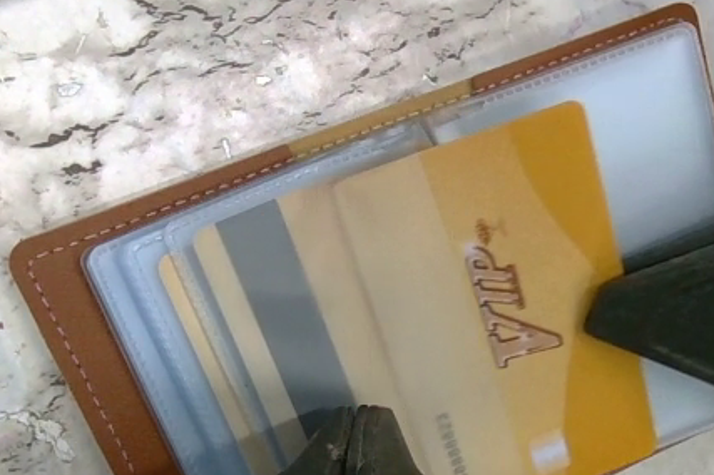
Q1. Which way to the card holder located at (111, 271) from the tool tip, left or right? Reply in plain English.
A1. In the photo, the card holder located at (111, 271) is found to the left of the gripper.

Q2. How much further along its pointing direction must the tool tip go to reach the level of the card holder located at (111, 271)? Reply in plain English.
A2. The approach depth from the fingertips to the card holder located at (111, 271) is about 0.011 metres.

